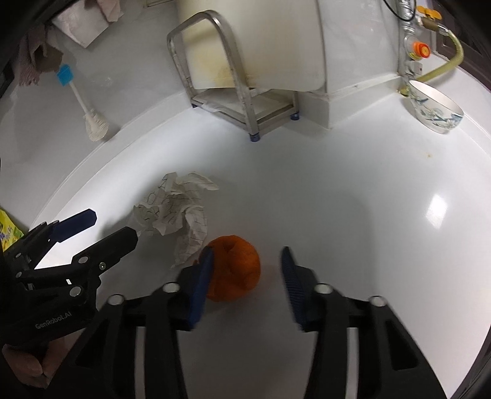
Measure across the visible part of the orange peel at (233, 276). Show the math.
Actual size: about 4.1 cm
Endpoints: (232, 234), (234, 300)
Size in the image = sqrt((234 - 232)^2 + (300 - 234)^2) = 66 px
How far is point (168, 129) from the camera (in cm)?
30.4
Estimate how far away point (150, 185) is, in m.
0.218
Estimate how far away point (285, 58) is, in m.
0.109
